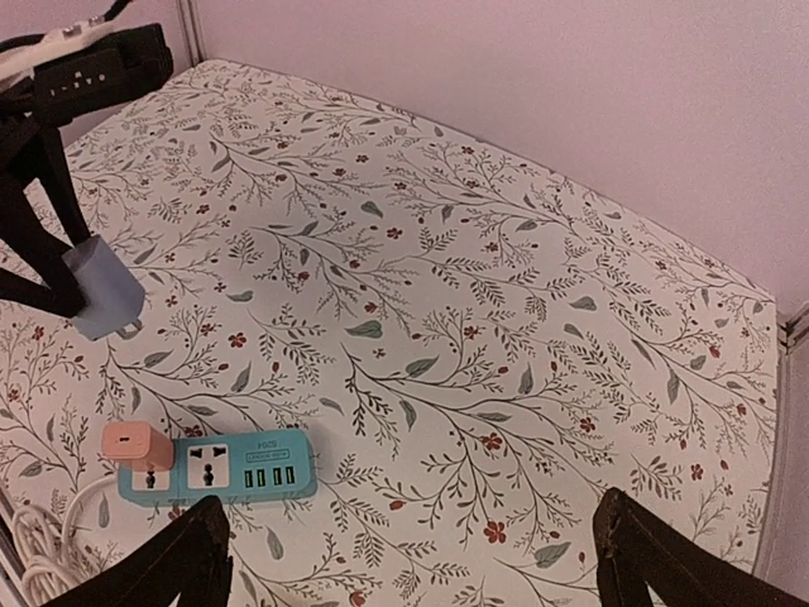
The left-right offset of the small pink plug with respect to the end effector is 18.4 cm left.
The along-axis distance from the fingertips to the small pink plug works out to 11.9 cm.
